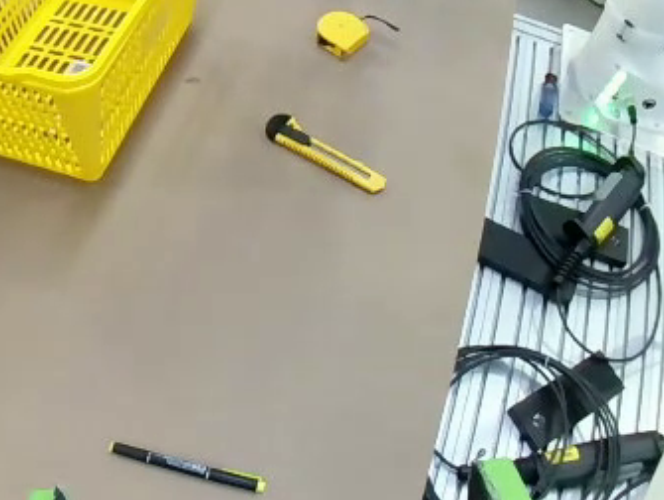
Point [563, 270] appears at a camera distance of 87.9 centimeters.
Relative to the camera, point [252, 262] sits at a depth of 68.7 centimeters.
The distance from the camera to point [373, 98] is 82.4 centimeters.
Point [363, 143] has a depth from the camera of 78.5 centimeters.
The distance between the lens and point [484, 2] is 95.6 centimeters.
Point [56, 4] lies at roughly 83.2 centimeters from the camera.
